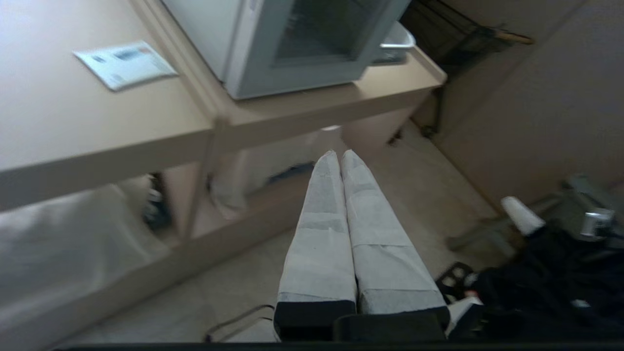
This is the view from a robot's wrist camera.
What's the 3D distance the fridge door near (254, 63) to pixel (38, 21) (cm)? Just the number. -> 36.2
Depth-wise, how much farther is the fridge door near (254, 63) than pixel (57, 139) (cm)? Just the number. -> 11.8
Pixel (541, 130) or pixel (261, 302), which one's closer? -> pixel (261, 302)
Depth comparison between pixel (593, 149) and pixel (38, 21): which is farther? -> pixel (593, 149)
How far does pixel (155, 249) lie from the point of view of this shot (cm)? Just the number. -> 85.9
